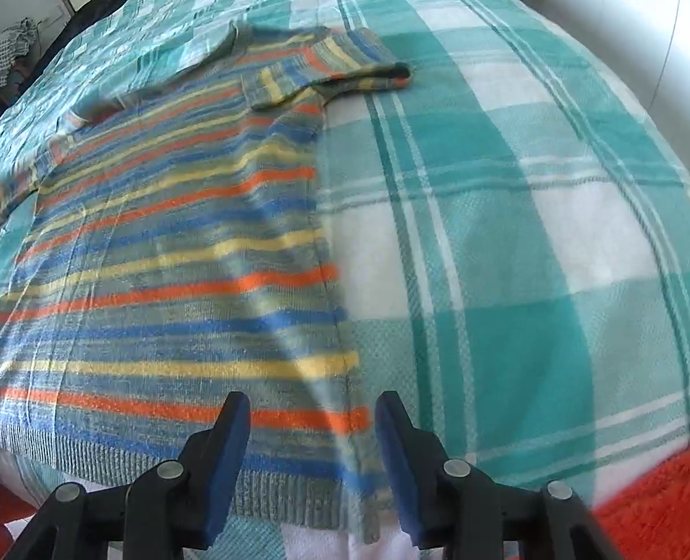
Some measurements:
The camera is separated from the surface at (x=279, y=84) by 31.2cm.
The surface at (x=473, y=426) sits 15.4cm from the camera.
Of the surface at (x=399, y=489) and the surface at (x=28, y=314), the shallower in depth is the surface at (x=399, y=489).
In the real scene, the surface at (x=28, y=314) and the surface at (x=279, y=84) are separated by 32.9cm, point to point.
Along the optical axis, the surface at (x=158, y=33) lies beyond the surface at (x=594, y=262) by 45.9cm.
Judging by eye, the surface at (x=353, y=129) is 27.0cm from the camera.
